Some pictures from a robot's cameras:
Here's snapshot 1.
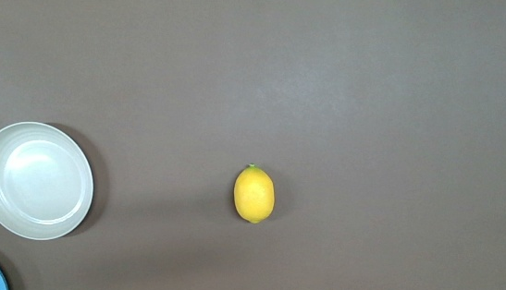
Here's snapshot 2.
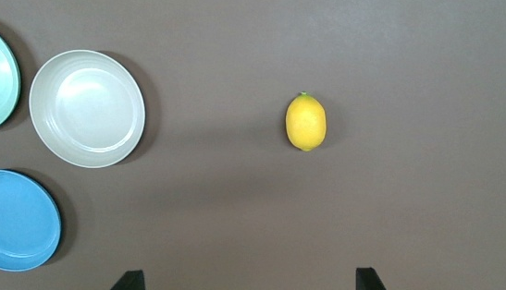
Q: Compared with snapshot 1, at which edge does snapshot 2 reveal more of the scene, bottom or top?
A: bottom
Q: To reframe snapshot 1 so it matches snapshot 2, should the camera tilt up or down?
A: down
